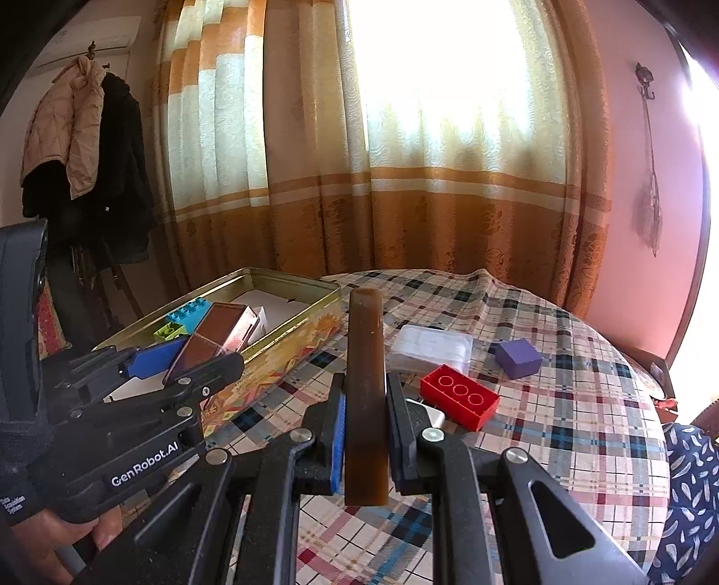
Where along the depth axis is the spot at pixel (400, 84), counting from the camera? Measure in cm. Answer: 54.2 centimetres
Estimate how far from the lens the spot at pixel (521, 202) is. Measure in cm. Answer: 57.3 centimetres
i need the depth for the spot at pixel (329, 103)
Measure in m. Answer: 0.646 metres
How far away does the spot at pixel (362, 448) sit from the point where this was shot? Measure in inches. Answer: 3.7 inches
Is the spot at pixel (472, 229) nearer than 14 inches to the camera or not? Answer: no
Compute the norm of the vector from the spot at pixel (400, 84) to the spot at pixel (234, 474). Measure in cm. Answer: 80.9 centimetres
